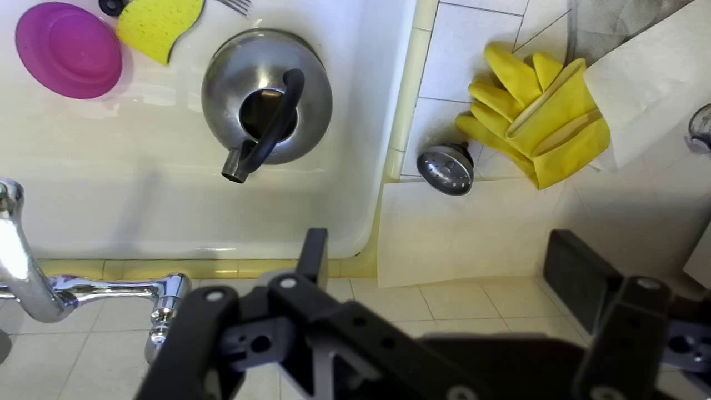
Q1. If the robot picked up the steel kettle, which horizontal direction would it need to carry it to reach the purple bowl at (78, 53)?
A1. left

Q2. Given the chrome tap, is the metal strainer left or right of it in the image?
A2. right

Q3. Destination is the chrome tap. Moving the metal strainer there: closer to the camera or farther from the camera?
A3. closer

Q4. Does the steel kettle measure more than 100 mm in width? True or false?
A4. true

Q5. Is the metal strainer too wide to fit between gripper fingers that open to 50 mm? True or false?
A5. true

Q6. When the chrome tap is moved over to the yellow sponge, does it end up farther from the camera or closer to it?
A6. farther

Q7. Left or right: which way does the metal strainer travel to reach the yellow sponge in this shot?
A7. left

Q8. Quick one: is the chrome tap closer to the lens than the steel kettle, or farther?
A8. closer

